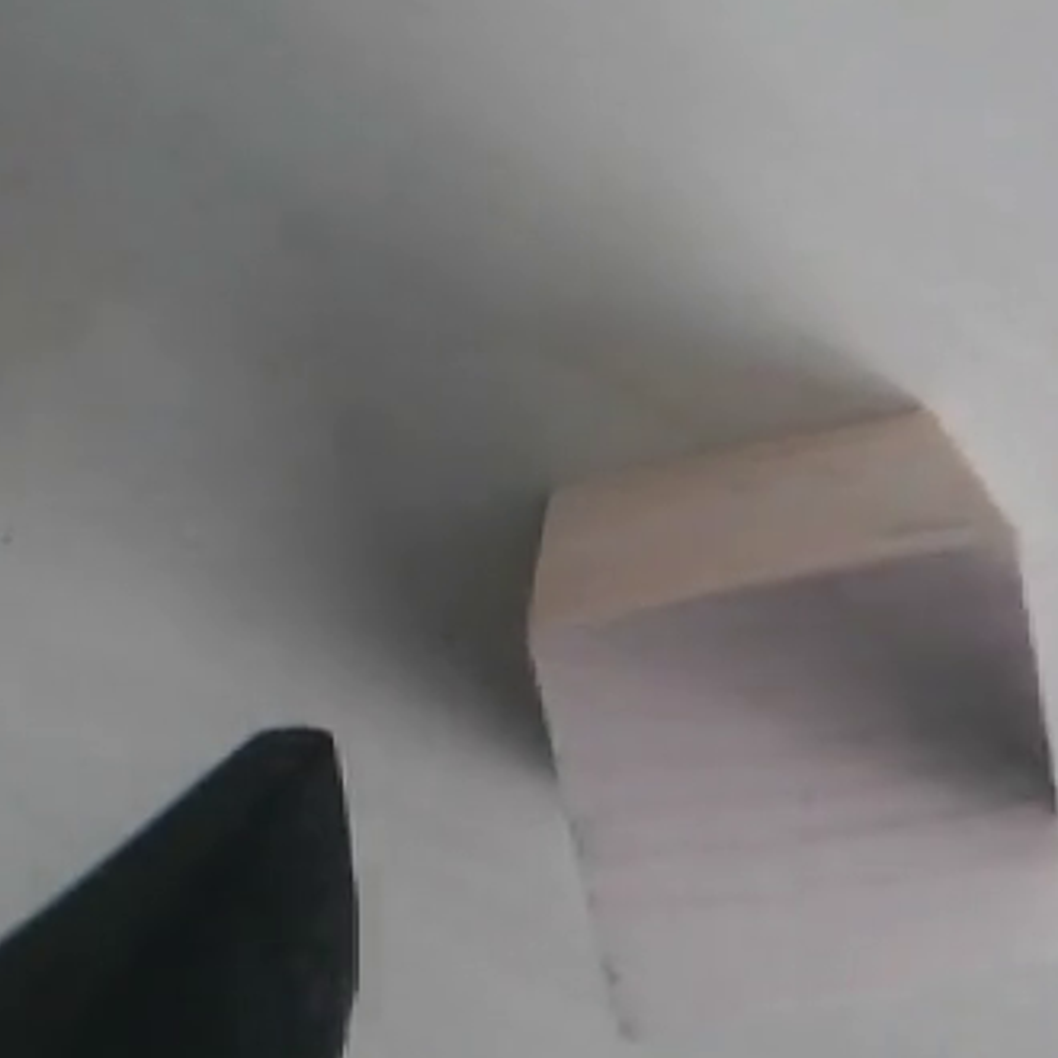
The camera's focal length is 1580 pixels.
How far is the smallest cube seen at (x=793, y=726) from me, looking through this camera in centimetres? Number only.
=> 12.6
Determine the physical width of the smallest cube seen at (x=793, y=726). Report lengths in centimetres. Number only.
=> 3.9
